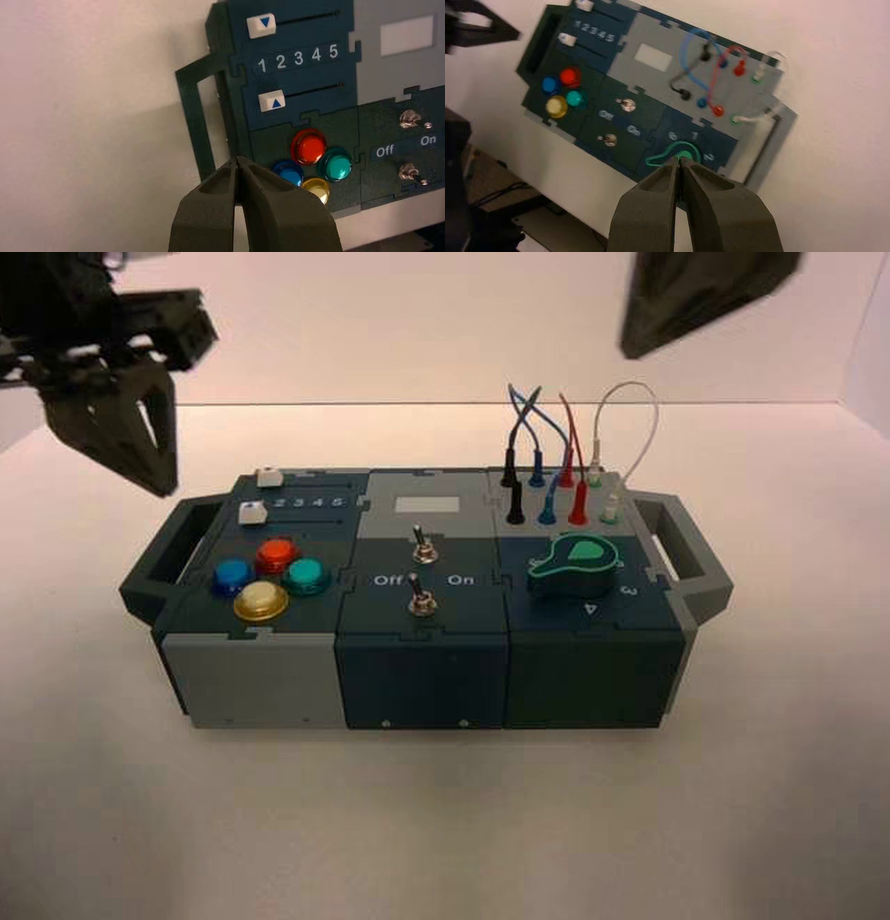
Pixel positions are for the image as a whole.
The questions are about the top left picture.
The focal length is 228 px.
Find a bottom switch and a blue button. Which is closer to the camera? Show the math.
Bottom switch: at (410, 173), depth ≈ 21.9 cm
Blue button: at (287, 172), depth ≈ 19.5 cm
Depths: 19.5 < 21.9
Closer to the camera: blue button
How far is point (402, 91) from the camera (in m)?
0.20
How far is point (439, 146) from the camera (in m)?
0.22
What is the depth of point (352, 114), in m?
0.20
